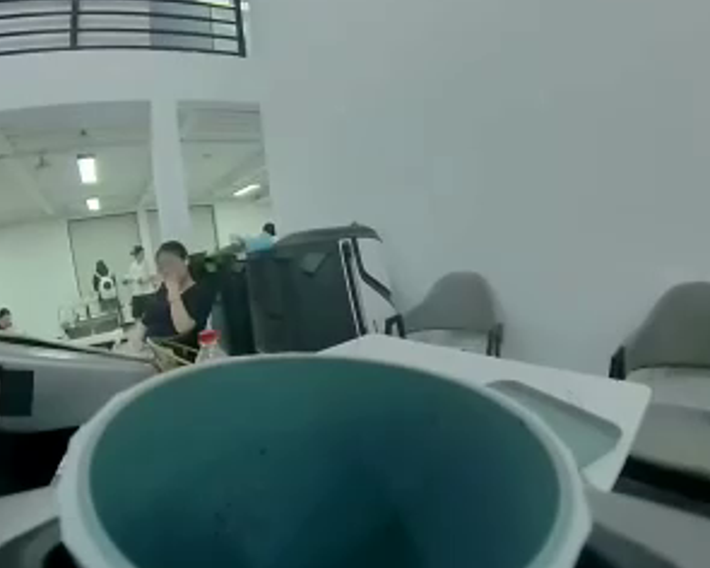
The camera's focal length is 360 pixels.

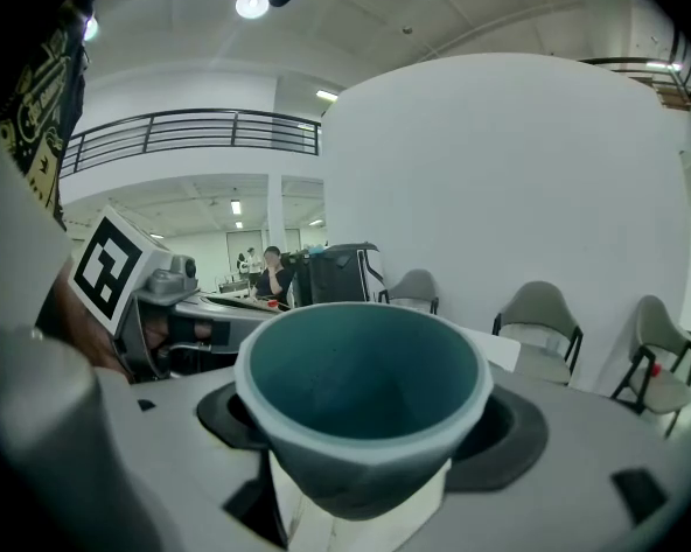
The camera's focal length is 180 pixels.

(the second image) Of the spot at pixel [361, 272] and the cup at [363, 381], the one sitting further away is the spot at pixel [361, 272].
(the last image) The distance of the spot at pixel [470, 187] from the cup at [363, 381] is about 144 centimetres.
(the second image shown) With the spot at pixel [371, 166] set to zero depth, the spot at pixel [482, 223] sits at -85 centimetres.
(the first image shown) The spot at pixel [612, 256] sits 116 centimetres from the camera.
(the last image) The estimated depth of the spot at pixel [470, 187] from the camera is 100 centimetres.
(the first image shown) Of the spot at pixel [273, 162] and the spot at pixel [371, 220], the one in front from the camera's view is the spot at pixel [371, 220].
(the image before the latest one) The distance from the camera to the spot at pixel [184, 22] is 276 centimetres.
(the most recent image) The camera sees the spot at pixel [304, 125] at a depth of 284 centimetres.
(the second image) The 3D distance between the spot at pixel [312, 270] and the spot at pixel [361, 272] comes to 49 centimetres.
